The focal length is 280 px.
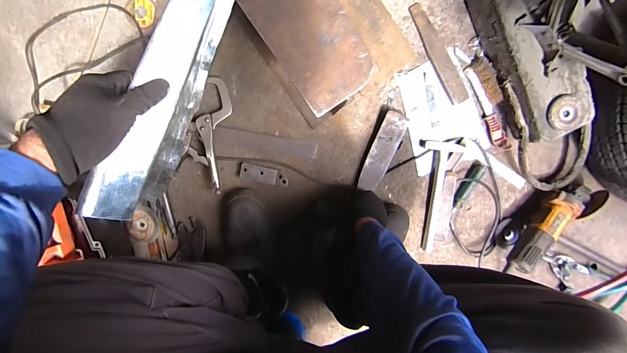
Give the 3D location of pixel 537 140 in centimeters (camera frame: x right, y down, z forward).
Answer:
(51.5, -8.4, 65.1)

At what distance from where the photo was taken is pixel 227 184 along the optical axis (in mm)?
695

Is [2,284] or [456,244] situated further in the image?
[456,244]

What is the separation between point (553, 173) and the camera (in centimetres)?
74.3

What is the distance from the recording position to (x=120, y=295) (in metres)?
0.326

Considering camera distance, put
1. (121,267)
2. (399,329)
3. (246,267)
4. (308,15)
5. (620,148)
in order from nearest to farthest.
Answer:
1. (399,329)
2. (121,267)
3. (308,15)
4. (246,267)
5. (620,148)

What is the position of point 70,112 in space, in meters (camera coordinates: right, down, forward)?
(-0.248, -0.065, 0.288)

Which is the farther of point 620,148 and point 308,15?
point 620,148

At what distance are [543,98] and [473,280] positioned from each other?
1.443ft

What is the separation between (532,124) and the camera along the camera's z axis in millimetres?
639

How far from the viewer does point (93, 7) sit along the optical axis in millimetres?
637

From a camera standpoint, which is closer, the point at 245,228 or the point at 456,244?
the point at 245,228

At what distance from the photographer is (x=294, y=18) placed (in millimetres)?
420

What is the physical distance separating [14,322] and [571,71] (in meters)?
0.955

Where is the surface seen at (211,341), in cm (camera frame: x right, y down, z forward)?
(-13.1, 21.2, 36.4)

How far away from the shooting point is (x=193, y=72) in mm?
447

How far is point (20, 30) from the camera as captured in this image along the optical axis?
0.640m

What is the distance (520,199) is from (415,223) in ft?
0.950

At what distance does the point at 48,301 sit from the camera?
281 mm

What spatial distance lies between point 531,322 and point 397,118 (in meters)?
0.460

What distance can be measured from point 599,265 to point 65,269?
46.45 inches

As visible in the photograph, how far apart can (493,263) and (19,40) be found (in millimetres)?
1287

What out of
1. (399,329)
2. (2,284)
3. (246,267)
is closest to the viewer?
(2,284)
